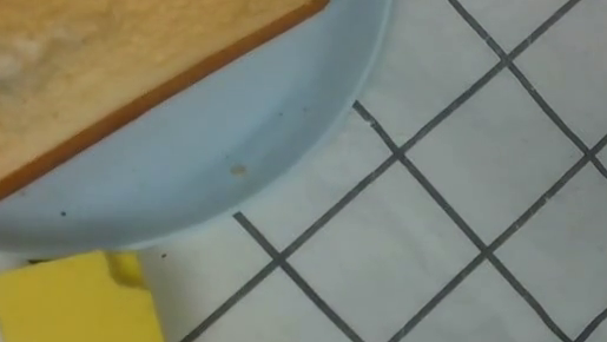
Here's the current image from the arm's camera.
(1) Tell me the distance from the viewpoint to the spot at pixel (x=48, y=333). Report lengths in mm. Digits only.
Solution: 261
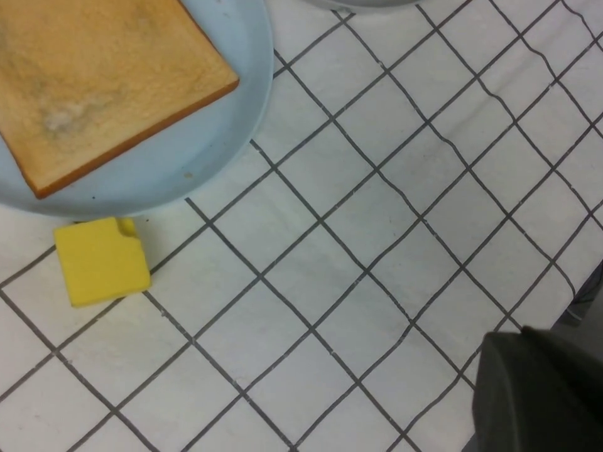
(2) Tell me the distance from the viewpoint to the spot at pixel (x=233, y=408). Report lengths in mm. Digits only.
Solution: 291
